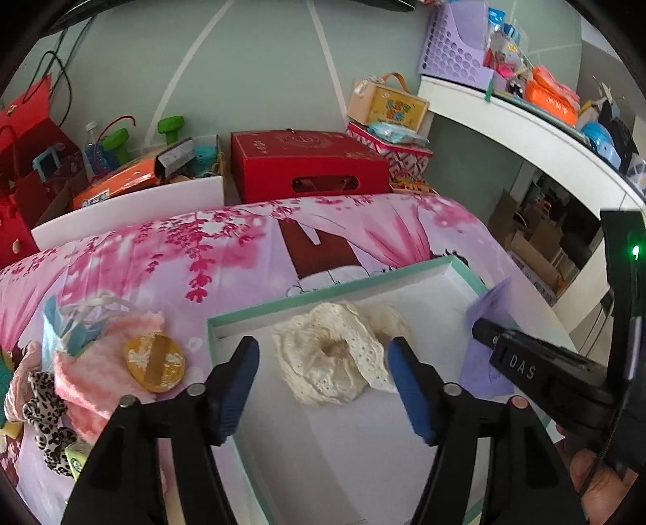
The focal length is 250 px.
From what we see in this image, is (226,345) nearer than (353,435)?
No

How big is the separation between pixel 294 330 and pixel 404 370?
0.122m

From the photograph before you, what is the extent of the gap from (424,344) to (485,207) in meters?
1.526

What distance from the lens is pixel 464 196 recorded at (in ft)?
3.720

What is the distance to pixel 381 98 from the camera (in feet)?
1.739

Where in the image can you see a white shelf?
(525, 133)

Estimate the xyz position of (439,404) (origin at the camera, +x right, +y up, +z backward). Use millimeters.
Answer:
(39, -42, -68)

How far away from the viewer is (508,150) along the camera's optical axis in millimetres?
1013

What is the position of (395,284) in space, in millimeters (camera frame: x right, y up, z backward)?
(80, -7, -264)

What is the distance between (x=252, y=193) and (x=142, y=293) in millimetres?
277

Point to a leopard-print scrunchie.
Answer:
(45, 412)

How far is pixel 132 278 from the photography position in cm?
22.7

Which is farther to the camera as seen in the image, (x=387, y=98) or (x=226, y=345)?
(x=387, y=98)

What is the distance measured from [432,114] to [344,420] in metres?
0.836

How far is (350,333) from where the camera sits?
0.166m

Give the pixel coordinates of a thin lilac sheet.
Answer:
(489, 299)

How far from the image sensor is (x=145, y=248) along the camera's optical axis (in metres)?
0.262

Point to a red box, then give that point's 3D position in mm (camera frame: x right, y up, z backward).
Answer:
(307, 166), at (-28, 218, -451)

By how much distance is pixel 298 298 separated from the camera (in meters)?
0.212

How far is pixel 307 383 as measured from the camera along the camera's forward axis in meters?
0.158

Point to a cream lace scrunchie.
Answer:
(331, 364)

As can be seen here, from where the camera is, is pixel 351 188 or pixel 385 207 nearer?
pixel 385 207
